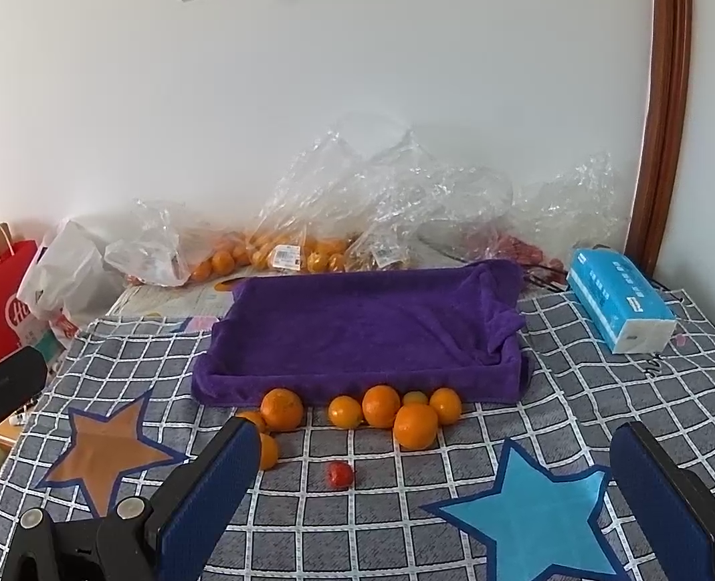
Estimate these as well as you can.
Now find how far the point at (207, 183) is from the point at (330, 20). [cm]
approx. 35.0 centimetres

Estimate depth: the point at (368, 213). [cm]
approx. 63.2 centimetres

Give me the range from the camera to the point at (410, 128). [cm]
approx. 63.0 centimetres

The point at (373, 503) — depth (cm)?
approx. 30.5 centimetres

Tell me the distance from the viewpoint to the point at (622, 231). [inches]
approx. 26.0 inches

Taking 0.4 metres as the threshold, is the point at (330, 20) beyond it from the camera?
yep

